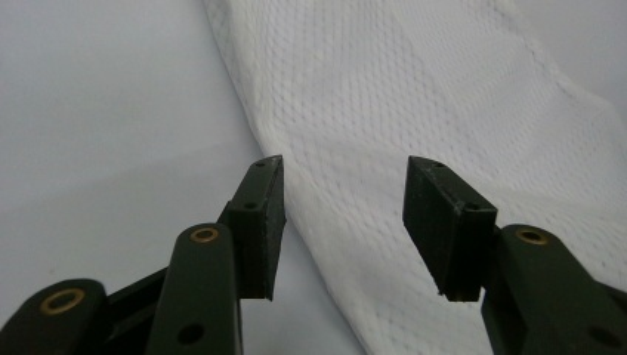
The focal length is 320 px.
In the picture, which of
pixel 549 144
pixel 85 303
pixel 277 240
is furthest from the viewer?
pixel 549 144

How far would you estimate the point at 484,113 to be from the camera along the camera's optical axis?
0.225 metres

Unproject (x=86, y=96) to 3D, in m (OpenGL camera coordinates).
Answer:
(-0.098, 0.035, -0.137)

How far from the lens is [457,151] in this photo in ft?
0.667

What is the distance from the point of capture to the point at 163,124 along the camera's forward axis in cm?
14.3

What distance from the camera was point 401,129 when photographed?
195mm

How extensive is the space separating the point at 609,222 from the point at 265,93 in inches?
9.63

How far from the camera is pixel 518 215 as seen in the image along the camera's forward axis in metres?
0.193

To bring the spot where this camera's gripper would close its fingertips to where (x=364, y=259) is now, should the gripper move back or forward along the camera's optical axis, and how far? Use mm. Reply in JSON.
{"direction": "forward", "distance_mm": 39}

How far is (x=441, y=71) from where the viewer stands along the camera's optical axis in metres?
0.228

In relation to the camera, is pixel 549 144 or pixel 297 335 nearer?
pixel 297 335

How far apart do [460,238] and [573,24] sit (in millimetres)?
376

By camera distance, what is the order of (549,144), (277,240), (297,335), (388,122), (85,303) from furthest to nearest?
1. (549,144)
2. (388,122)
3. (297,335)
4. (277,240)
5. (85,303)

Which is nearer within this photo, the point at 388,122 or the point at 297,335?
the point at 297,335

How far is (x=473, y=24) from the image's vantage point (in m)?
0.265

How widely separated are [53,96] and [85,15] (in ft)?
0.151

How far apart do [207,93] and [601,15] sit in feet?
1.417

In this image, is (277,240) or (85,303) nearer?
(85,303)

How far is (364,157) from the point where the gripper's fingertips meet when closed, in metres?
0.062

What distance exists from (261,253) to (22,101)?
0.417 feet

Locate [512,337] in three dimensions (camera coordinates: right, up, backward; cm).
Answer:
(4.0, -3.2, -6.3)

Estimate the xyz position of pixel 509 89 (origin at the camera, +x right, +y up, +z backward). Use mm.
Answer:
(151, 68, -246)

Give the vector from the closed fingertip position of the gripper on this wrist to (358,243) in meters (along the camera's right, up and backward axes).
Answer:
(0.011, -0.029, -0.040)

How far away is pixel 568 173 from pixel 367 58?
0.547 feet

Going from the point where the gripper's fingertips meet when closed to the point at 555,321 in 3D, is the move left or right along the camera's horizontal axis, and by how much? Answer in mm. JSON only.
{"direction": "right", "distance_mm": 28}

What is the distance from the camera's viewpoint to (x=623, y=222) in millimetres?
223

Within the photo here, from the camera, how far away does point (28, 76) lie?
0.133 m
